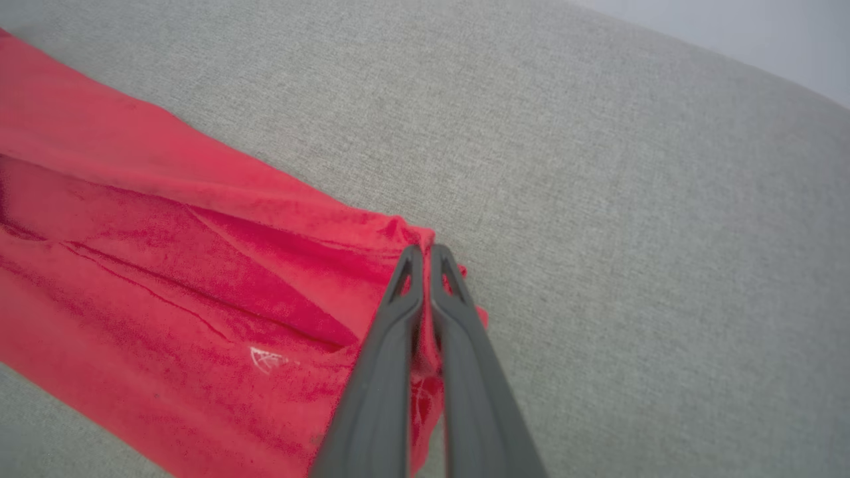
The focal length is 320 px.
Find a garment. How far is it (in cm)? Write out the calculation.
Location: (196, 274)
Edge pixels: (86, 415), (214, 140)
Size in the image = √((214 - 86)² + (415 - 140)²) = 303 px
Actual size ≈ 15.8 cm
Distance from the camera = focal length · actual size / size in the image = 320 · 15.8 / 303 = 16.7 cm
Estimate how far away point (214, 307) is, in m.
0.162
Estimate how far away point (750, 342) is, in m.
0.162
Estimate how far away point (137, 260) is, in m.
0.171
